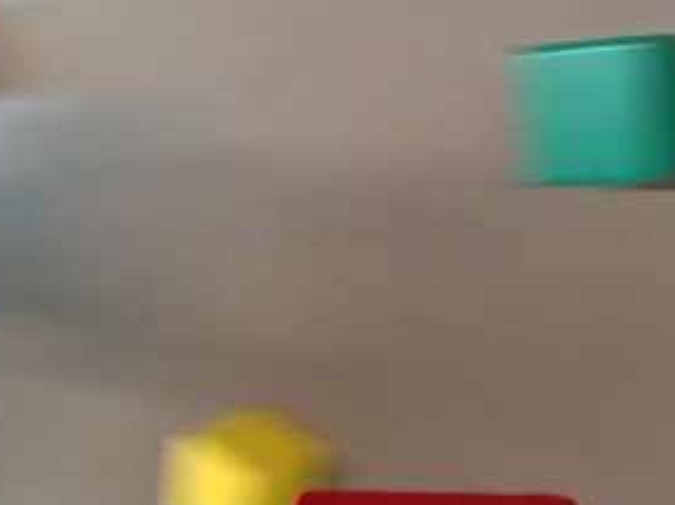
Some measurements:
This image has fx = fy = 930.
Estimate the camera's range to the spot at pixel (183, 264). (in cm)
55.0
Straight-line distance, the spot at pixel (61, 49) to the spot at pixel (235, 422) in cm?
24.2
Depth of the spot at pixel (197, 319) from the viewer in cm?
55.2
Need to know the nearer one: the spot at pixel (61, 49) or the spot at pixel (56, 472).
spot at pixel (61, 49)
